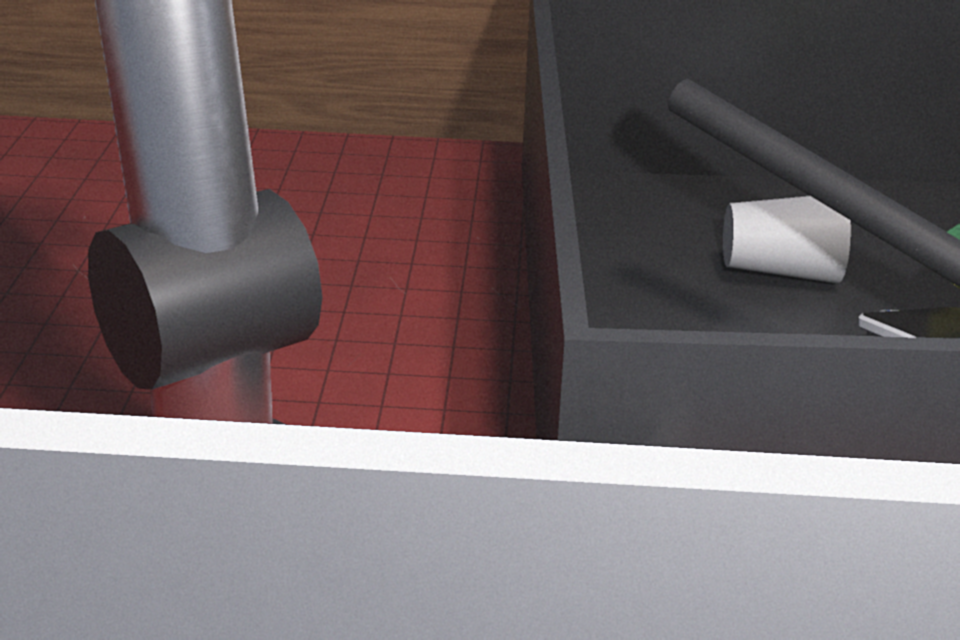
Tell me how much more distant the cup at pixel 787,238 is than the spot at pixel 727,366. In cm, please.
about 38.1 centimetres

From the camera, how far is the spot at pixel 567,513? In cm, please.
about 45.9 centimetres

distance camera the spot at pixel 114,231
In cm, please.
about 79.6 centimetres

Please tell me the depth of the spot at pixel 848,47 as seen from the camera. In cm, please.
about 129.2 centimetres

